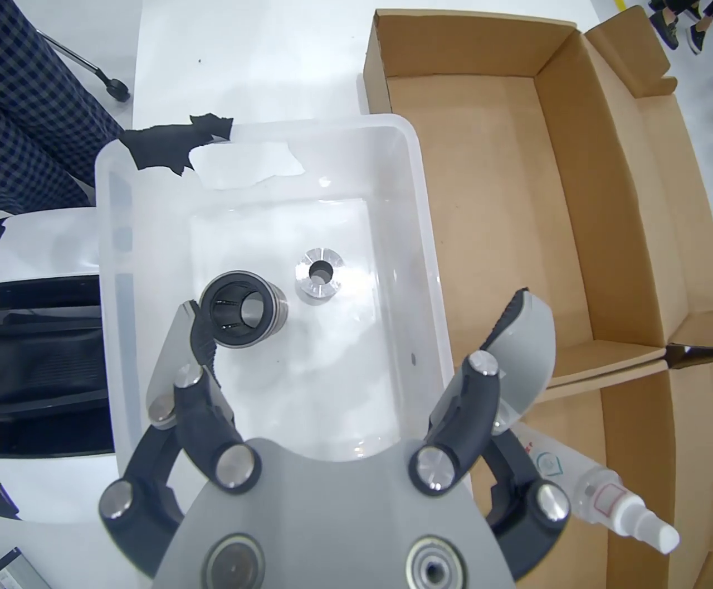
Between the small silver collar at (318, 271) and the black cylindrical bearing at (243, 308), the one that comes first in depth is the small silver collar.
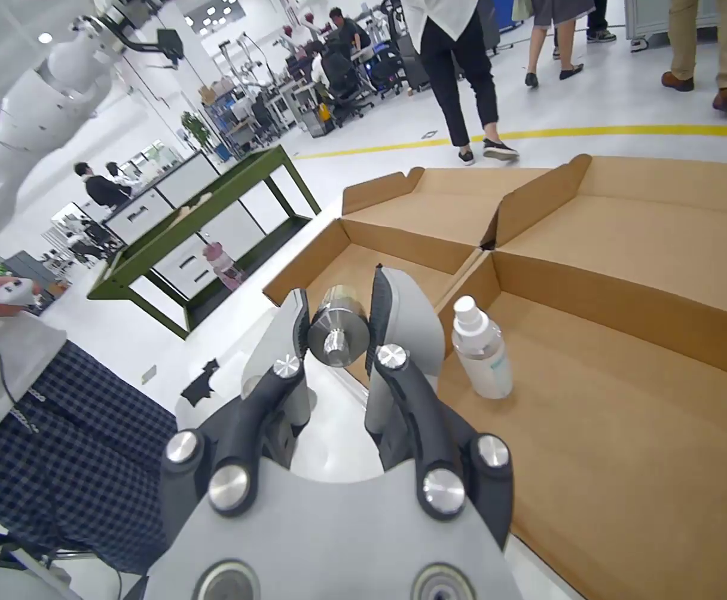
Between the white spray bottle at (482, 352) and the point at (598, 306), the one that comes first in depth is the white spray bottle at (482, 352).
